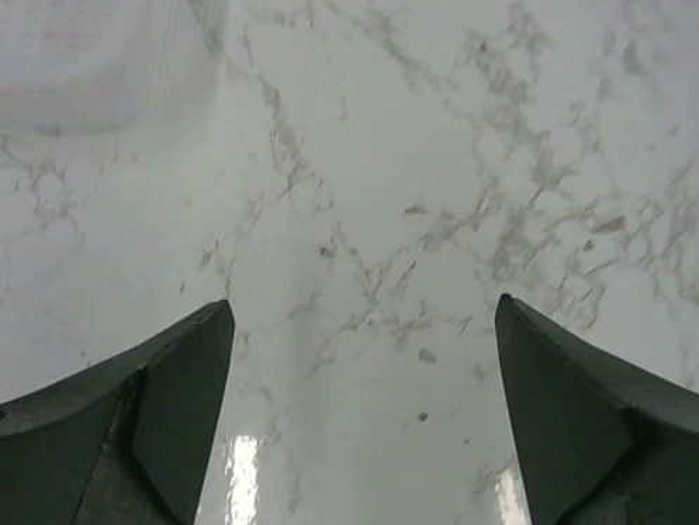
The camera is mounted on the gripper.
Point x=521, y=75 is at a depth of 38.3 cm.
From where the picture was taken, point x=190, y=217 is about 34.2 cm away.
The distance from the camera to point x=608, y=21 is 40.1 cm.
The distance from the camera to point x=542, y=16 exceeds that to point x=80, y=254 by 6.8 cm.
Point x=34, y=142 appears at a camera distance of 35.4 cm.
